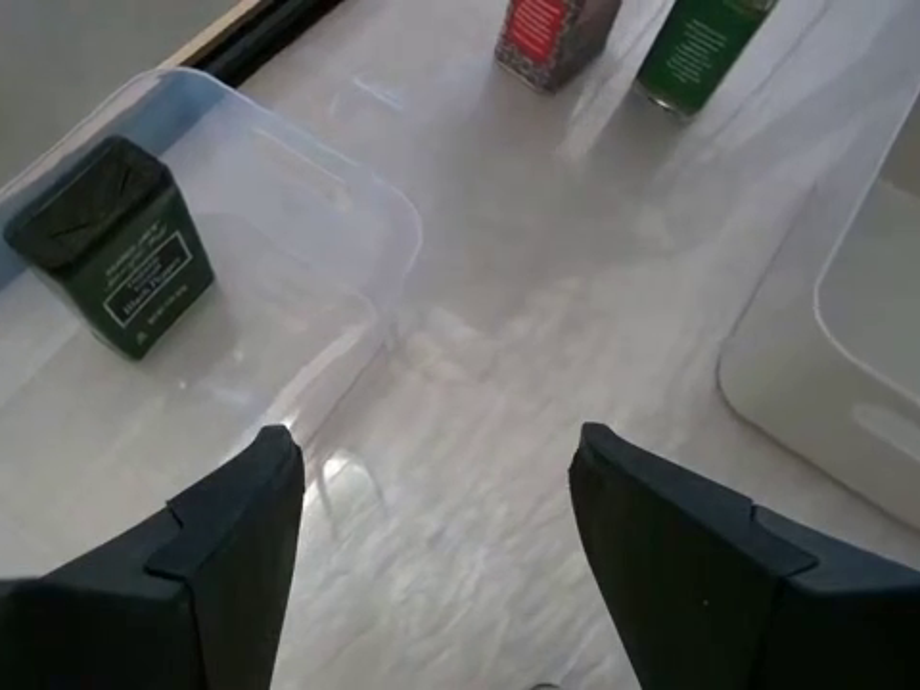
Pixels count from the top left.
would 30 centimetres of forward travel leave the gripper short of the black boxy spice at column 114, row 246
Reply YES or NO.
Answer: NO
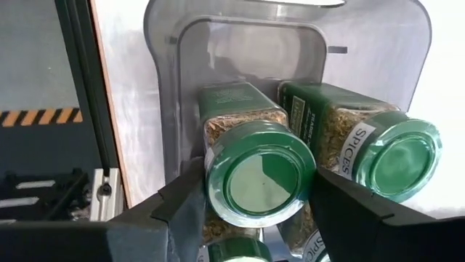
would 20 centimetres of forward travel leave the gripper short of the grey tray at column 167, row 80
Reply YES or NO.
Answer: NO
